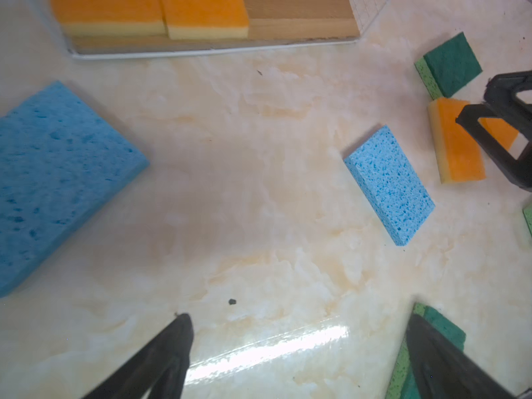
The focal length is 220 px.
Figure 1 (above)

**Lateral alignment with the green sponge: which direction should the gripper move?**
right

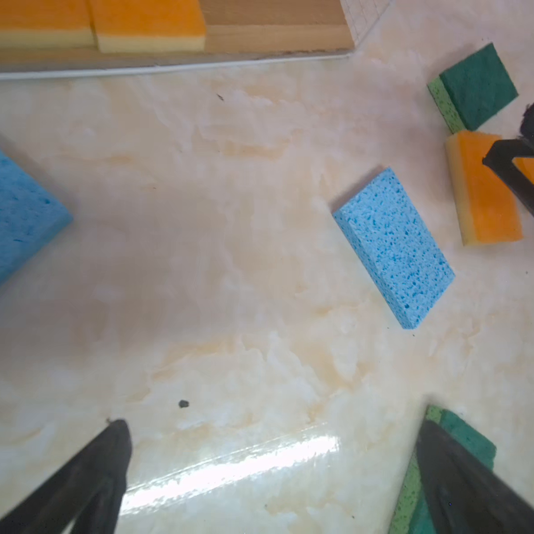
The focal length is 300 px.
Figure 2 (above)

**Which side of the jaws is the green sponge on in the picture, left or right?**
right

